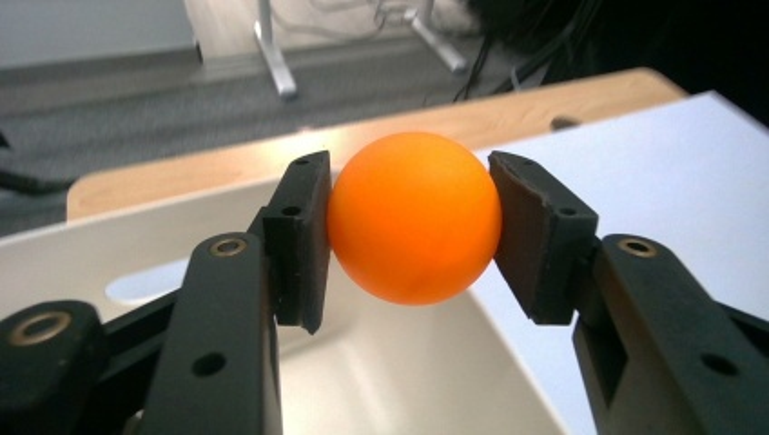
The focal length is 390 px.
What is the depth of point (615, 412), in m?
0.066
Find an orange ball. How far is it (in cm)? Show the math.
Pixel: (414, 211)
Edges: (413, 133), (413, 303)
Span in pixels = 303 − 133 = 170 px
Physical span ≈ 4.5 cm
Depth = focal length × physical span ÷ span in pixels = 390 × 4.5 ÷ 170 = 10.3 cm
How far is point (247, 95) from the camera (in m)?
1.481
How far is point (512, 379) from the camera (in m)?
0.130
